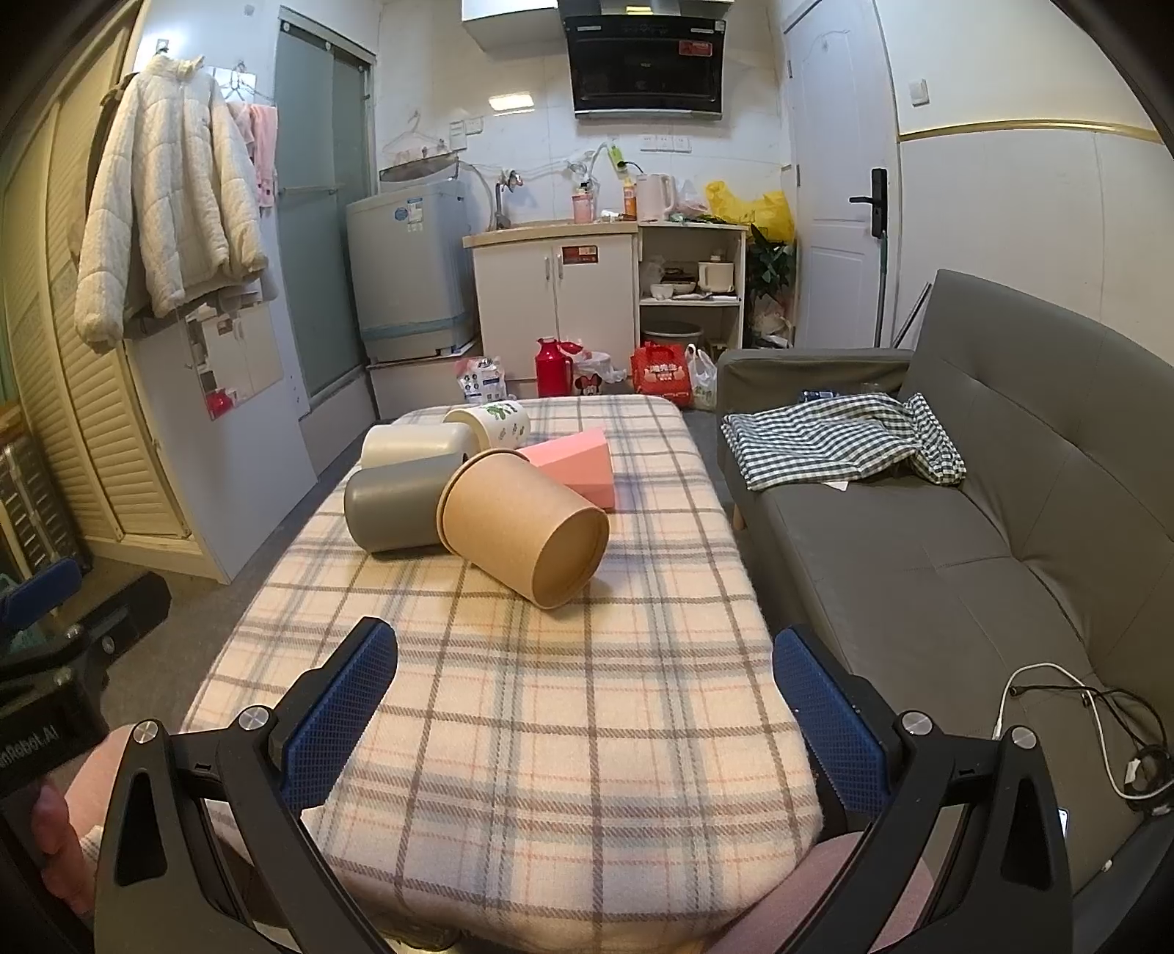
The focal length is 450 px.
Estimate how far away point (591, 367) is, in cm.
174.9
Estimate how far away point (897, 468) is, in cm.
76.9
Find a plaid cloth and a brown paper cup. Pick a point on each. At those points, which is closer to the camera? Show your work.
Plaid cloth: at (593, 773), depth ≈ 19.4 cm
Brown paper cup: at (503, 514), depth ≈ 27.3 cm
Comparison: 19.4 < 27.3
Answer: plaid cloth
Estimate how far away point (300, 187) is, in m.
1.217
